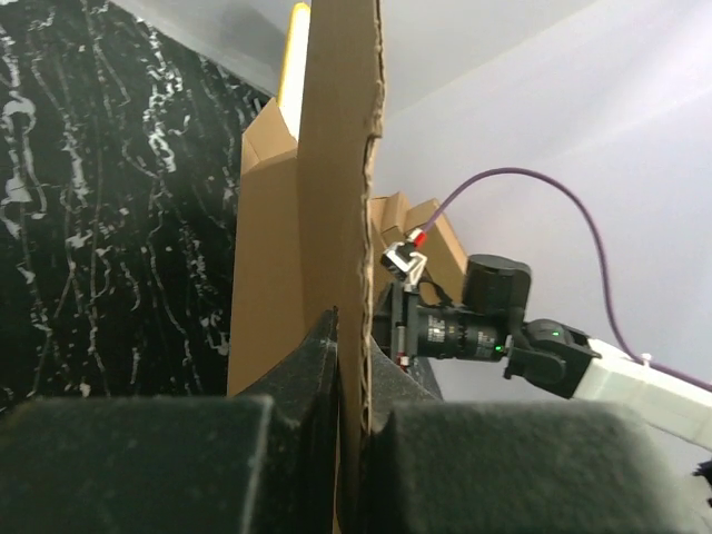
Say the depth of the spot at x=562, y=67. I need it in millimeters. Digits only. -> 811
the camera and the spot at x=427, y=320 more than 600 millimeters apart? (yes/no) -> No.
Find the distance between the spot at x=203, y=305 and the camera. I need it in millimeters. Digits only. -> 402
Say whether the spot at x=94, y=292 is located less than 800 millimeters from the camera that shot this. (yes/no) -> Yes.
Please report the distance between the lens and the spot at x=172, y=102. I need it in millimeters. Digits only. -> 480
